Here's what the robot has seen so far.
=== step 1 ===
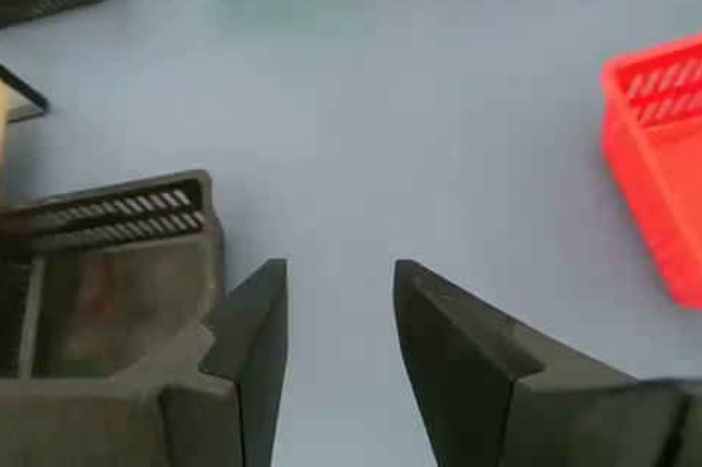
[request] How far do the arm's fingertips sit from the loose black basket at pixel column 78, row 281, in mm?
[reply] Roughly 237 mm.
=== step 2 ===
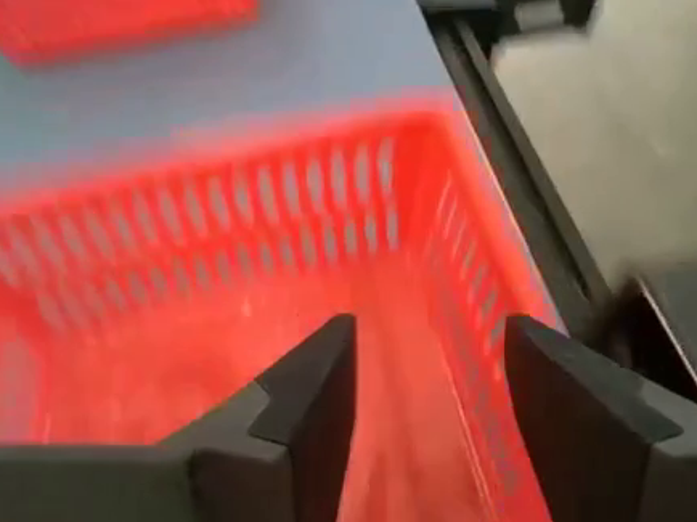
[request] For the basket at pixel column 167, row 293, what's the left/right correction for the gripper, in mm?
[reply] Left 88 mm.
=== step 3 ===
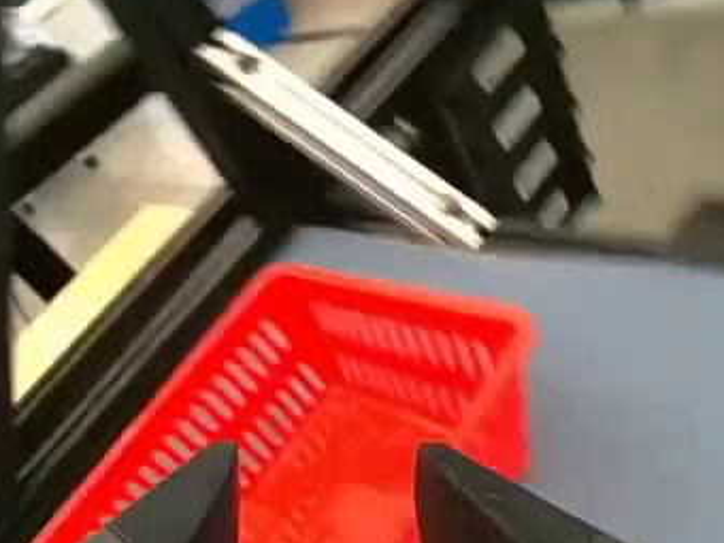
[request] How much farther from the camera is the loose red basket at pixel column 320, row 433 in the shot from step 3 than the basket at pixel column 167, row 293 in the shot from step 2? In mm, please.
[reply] 84 mm.
